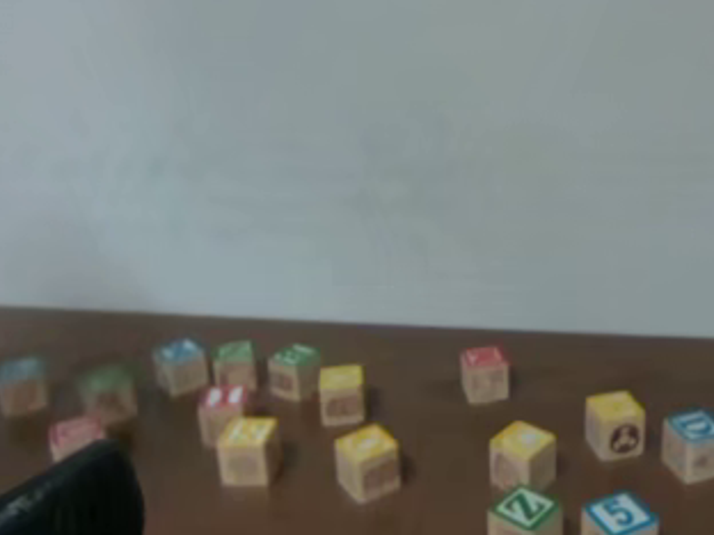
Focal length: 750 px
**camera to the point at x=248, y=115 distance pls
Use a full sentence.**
The point at x=248, y=115 is at a depth of 670 millimetres.

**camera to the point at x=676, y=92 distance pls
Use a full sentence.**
The point at x=676, y=92 is at a depth of 545 millimetres.

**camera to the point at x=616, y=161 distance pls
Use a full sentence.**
The point at x=616, y=161 is at a depth of 578 millimetres.

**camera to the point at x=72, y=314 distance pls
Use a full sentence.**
The point at x=72, y=314 is at a depth of 794 millimetres.

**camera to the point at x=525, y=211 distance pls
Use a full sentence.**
The point at x=525, y=211 is at a depth of 618 millimetres.

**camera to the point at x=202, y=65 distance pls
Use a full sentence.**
The point at x=202, y=65 is at a depth of 667 millimetres.

